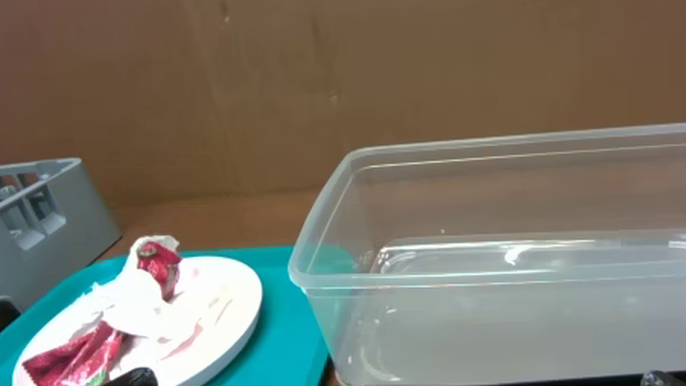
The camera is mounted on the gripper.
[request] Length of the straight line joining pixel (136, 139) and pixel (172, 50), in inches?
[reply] 5.5 inches
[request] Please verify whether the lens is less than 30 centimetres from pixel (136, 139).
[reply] no
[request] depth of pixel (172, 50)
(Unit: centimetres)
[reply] 61.9 centimetres
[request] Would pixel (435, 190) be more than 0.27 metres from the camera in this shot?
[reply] yes
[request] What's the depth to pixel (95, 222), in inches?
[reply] 23.7 inches
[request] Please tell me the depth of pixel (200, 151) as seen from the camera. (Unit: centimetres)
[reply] 67.7 centimetres
